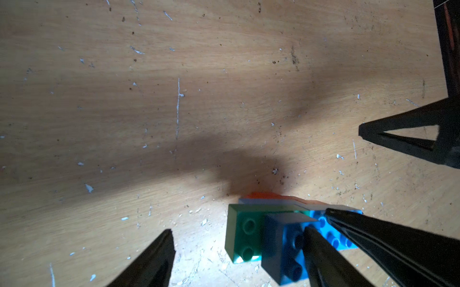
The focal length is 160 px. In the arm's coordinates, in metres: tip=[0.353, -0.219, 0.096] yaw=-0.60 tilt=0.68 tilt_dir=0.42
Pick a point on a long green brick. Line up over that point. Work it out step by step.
Long green brick: pixel (245, 235)
Where the gripper would land: (234, 236)
Offset right in the picture ≈ 0.006 m
Offset up in the picture ≈ 0.000 m
Picture right, in the arm's axes = (cos(yaw), sin(yaw)) = (cos(-0.60), sin(-0.60)) = (0.825, -0.565)
Picture up, in the arm's axes = (-sin(yaw), cos(yaw)) = (0.565, 0.825)
Move = offset right × picture right + offset up × picture up = 0.006 × (0.825, -0.565) + 0.000 × (0.565, 0.825) = (0.005, -0.003) m
Target = tip + move = (0.353, -0.219) + (0.005, -0.003) = (0.358, -0.222) m
Distance to move = √(0.005² + (-0.003)²) = 0.006 m
Lined up before moving (within 0.02 m)? 0.006 < 0.02, so yes
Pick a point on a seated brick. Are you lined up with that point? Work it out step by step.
Seated brick: pixel (281, 248)
Where the gripper would land: (234, 236)
Offset right in the picture ≈ 0.019 m
Offset up in the picture ≈ -0.003 m
Picture right, in the arm's axes = (cos(yaw), sin(yaw)) = (cos(-0.60), sin(-0.60)) = (0.825, -0.565)
Picture up, in the arm's axes = (-sin(yaw), cos(yaw)) = (0.565, 0.825)
Move = offset right × picture right + offset up × picture up = 0.019 × (0.825, -0.565) + (-0.003) × (0.565, 0.825) = (0.014, -0.013) m
Target = tip + move = (0.353, -0.219) + (0.014, -0.013) = (0.367, -0.232) m
Distance to move = √(0.014² + (-0.013)²) = 0.019 m
Lined up (within 0.02 m)? 0.019 < 0.02, so yes
